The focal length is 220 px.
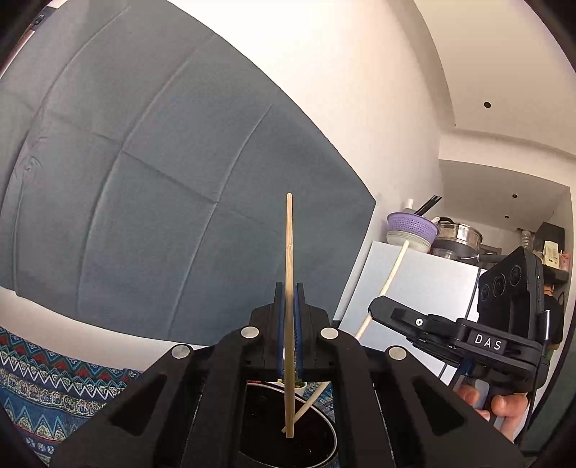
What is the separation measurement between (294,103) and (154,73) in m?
0.330

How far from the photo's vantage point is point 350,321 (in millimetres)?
809

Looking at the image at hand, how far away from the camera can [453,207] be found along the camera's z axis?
2.203 metres

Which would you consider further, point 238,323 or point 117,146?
point 238,323

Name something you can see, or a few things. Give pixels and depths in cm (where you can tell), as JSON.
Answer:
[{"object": "pale wooden chopstick", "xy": [289, 245]}, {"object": "black cup", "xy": [261, 414], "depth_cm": 15.0}, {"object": "white fridge", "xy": [421, 284], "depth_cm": 68.2}]

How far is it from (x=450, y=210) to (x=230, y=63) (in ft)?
9.789

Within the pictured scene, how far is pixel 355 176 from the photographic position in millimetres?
700

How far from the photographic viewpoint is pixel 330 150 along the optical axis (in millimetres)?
589

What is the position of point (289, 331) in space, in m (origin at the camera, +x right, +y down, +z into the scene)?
(0.001, 0.048, 0.105)

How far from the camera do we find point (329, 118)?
0.559 meters

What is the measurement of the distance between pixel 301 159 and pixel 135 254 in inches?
16.53

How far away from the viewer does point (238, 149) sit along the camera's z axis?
404 mm

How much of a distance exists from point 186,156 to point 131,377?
37.5cm

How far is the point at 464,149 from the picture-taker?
144.2 centimetres

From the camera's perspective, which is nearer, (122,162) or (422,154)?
(122,162)

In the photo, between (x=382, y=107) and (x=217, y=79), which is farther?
(x=382, y=107)

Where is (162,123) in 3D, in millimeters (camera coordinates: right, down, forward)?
(-206, -184, 294)

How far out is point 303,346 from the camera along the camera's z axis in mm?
74
